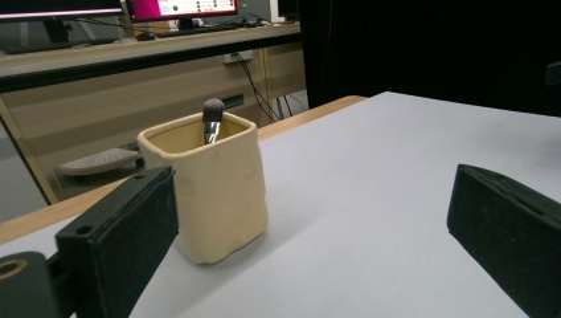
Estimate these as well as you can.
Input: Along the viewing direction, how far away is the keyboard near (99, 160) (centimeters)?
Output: approx. 170.5 centimeters
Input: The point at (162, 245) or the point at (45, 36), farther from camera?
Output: the point at (45, 36)
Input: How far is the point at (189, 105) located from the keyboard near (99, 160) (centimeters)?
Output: approx. 70.6 centimeters
